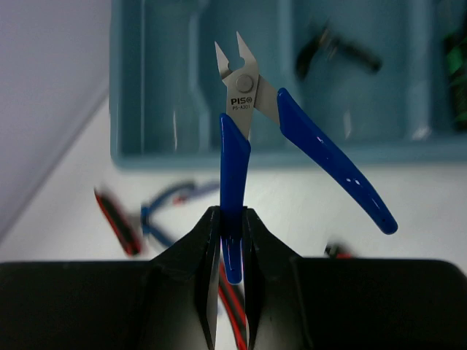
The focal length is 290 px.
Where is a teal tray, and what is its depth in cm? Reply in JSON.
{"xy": [390, 116], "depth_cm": 31.0}
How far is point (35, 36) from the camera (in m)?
0.422
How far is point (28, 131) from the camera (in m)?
0.547
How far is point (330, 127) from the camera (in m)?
0.339
